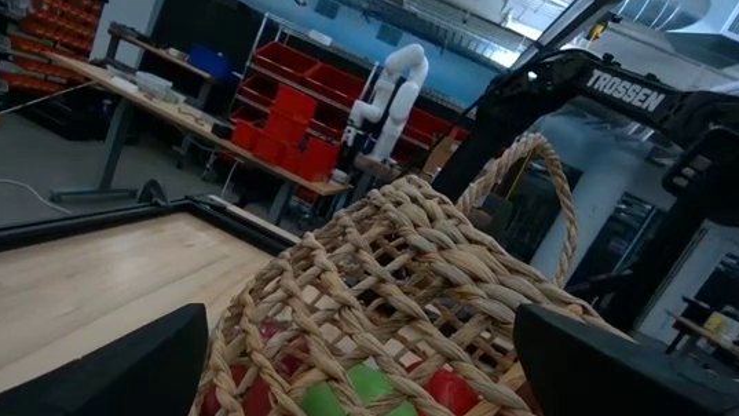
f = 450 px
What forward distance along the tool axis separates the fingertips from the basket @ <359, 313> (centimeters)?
About 5.2 centimetres.
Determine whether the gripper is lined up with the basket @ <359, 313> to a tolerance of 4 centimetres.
yes
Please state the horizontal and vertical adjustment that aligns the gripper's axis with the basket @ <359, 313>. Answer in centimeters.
Right: 0.1 centimetres / down: 2.4 centimetres.
